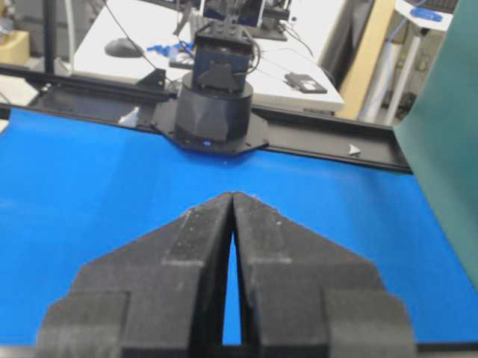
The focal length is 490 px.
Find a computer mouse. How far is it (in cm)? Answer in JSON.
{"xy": [123, 48], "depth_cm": 119.4}
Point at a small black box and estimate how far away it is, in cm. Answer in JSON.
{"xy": [304, 82], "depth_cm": 119.7}
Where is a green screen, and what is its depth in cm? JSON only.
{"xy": [445, 141], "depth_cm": 75.3}
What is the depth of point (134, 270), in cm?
8.7
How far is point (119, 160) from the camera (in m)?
0.704
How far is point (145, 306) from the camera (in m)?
0.079
